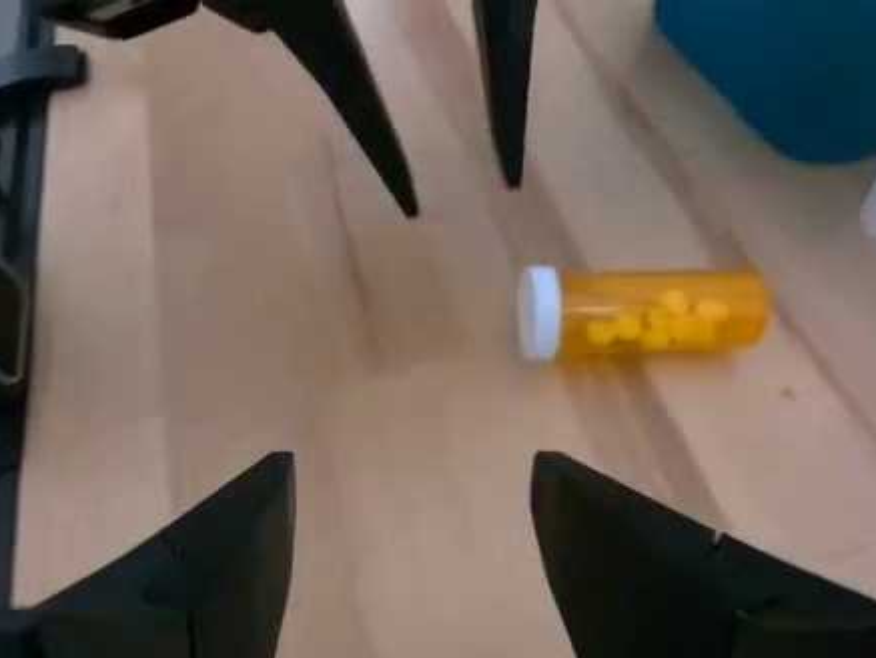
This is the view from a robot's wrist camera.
Projected onto the approach axis, the distance from the fingertips to the small bottle comes to 7.6 centimetres.
For the fingers to line up with the small bottle, the hand should shift 7.2 centimetres right.
